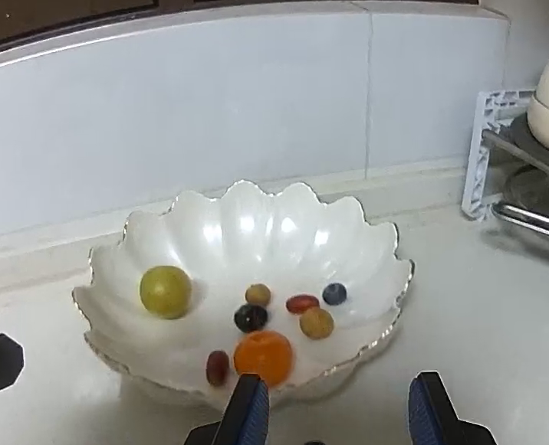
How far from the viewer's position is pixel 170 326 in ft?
1.371

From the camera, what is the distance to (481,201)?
1.745ft

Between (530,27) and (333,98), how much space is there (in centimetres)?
28.1

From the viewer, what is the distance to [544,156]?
1.330 feet

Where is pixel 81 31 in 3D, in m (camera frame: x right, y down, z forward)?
(-0.212, -0.205, 0.451)

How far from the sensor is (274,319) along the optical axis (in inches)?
16.53

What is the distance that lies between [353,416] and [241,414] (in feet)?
0.854

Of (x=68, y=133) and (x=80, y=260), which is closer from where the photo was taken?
(x=68, y=133)

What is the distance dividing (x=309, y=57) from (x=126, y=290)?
11.69 inches

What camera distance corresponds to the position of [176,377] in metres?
0.359

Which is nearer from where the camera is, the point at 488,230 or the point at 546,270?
the point at 546,270

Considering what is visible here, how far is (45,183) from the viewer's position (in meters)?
0.473

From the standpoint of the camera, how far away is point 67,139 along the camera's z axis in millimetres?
457

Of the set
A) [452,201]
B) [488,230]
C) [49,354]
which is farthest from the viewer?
[452,201]

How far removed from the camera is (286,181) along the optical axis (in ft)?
1.775

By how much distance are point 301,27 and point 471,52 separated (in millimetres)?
212

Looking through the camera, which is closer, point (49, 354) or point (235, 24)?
point (49, 354)

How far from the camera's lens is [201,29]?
1.432 ft

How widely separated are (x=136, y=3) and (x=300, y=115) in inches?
8.86

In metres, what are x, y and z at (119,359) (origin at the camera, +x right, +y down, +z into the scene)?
(-0.118, 0.100, 0.330)

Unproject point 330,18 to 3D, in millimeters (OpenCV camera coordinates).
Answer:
(53, -213, 457)

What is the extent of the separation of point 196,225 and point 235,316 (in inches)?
5.27

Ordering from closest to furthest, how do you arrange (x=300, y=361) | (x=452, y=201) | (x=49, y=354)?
(x=300, y=361) → (x=49, y=354) → (x=452, y=201)
